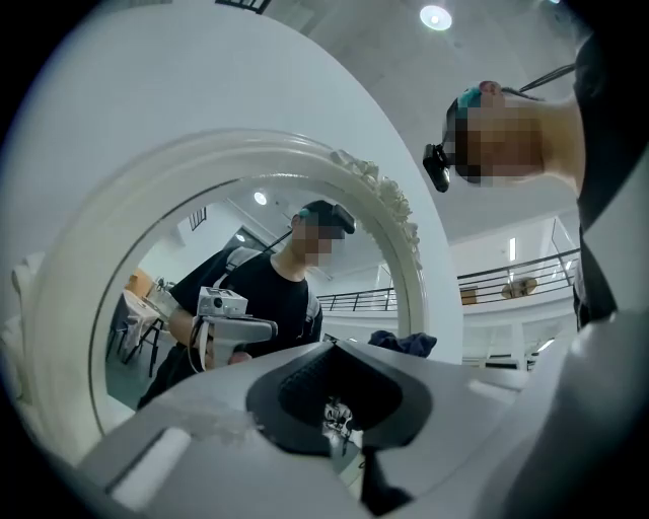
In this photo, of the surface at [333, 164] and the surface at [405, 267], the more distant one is the surface at [405, 267].
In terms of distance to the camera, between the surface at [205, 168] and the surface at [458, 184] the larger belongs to the surface at [458, 184].
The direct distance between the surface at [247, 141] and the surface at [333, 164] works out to 0.122 m.
